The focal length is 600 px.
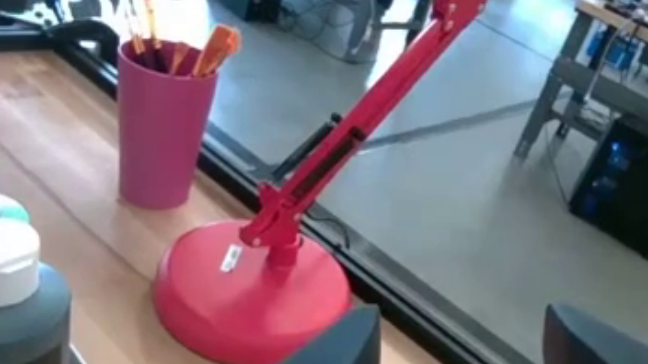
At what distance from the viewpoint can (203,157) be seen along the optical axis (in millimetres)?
619

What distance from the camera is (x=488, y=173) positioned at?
275.0 centimetres

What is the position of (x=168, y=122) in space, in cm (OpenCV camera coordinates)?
(-12.1, -4.7, 51.0)

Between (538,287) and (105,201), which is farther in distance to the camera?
(538,287)

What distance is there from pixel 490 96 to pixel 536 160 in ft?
2.616

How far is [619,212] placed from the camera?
245.7cm

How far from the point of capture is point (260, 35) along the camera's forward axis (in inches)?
140.26

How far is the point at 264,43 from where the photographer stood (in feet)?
11.457

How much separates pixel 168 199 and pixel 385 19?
10.949 feet

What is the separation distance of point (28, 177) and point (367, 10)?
119.82 inches

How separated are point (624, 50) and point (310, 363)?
10.956ft

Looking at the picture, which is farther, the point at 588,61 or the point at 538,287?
the point at 588,61

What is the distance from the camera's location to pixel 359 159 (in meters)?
2.580

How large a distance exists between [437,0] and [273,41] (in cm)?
319.5

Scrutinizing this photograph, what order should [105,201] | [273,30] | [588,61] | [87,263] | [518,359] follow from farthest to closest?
[273,30] → [588,61] → [518,359] → [105,201] → [87,263]

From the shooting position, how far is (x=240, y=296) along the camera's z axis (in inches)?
17.43

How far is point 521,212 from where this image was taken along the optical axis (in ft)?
8.251

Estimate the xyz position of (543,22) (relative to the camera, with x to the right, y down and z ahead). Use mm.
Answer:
(1703, -1237, 4541)

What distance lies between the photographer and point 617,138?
2434 mm

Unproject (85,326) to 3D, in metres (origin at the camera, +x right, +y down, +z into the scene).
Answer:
(-0.158, 0.098, 0.423)

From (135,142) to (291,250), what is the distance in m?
0.162

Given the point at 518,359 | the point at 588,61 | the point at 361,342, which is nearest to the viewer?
the point at 361,342

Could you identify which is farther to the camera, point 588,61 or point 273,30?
point 273,30
